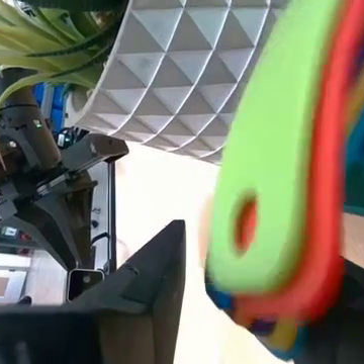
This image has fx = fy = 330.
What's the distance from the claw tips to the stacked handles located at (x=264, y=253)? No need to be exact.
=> 0.05 meters
